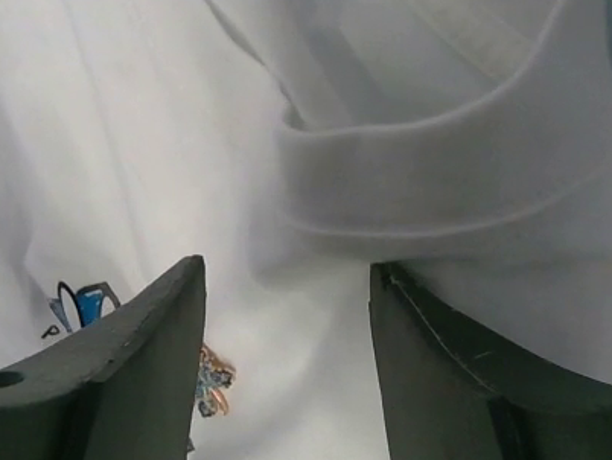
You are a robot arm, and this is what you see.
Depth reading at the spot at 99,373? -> Approximately 7.8 cm
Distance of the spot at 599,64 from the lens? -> Approximately 9.9 cm
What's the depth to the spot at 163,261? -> Approximately 19.8 cm
